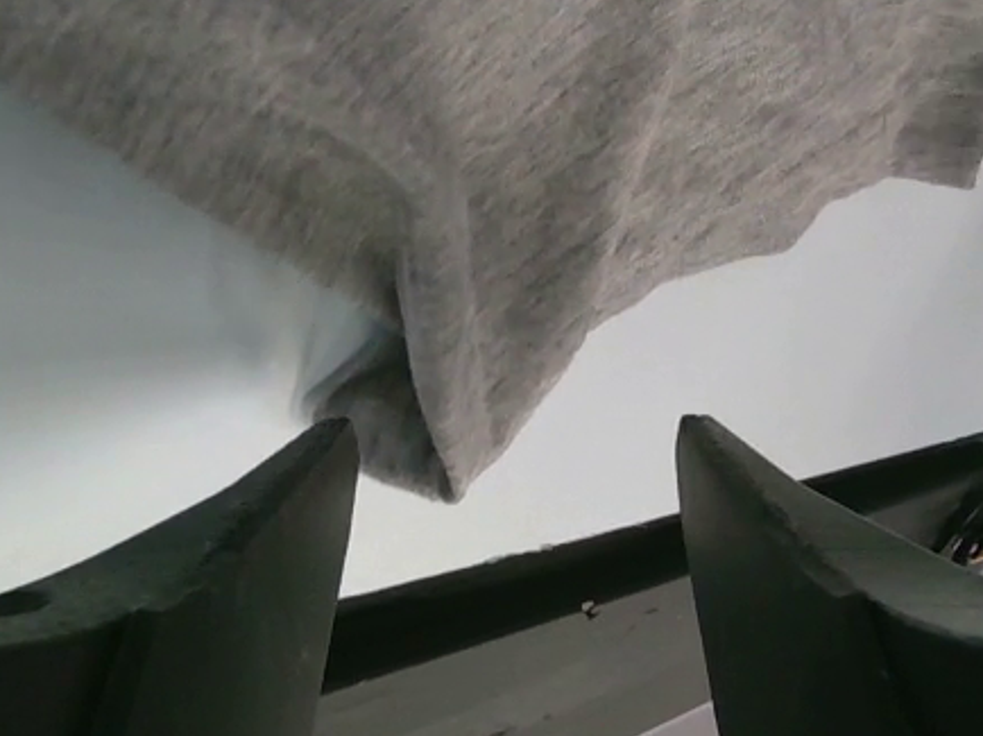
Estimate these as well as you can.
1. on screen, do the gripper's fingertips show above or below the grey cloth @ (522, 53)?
Below
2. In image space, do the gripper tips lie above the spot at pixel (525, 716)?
Yes
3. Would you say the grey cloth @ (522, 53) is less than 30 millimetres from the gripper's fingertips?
No
